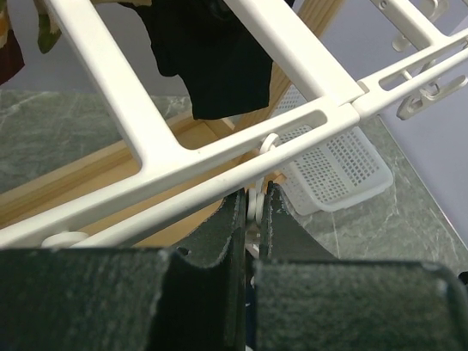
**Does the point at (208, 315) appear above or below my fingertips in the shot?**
below

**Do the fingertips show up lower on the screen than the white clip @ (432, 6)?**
yes

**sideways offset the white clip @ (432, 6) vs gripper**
right by 13.0 centimeters

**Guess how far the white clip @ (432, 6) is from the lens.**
about 26.5 centimeters

